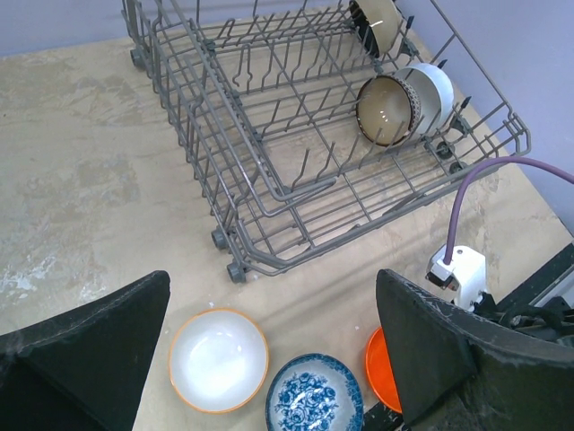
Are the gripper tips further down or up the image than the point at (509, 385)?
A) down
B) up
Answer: B)
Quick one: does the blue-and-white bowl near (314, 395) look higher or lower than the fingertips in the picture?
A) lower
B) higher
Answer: A)
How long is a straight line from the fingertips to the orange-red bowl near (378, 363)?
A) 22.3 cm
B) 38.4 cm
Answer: B)
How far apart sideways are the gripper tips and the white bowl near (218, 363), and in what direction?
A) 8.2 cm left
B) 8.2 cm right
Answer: A)
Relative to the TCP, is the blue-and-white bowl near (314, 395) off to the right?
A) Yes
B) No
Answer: A)
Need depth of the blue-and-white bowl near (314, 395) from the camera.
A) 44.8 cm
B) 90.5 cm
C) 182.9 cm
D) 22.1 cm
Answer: A)
